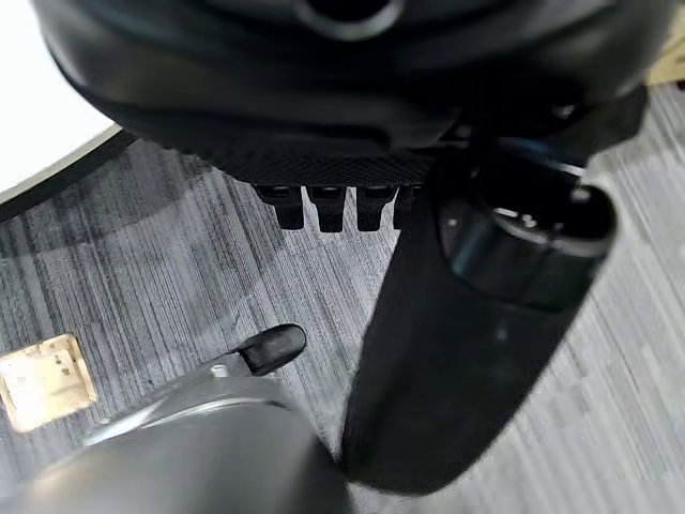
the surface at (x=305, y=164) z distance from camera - 0.072 meters.
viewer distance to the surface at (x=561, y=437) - 0.680 meters.
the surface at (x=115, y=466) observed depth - 0.069 meters.
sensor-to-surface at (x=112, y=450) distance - 0.074 meters.
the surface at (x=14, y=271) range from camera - 0.542 meters.
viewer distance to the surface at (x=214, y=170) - 0.636 meters.
